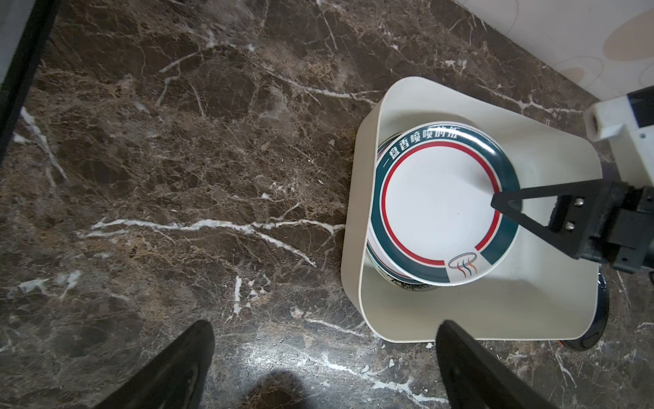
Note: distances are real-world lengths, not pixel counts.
- How distant is the point at (159,36) from the point at (392,37)?
- 11.3in
- How distant is the point at (200,149) from the point at (526,192)?
- 13.5in
- How distant is the point at (125,236) from the point at (124,32)?
- 7.7in
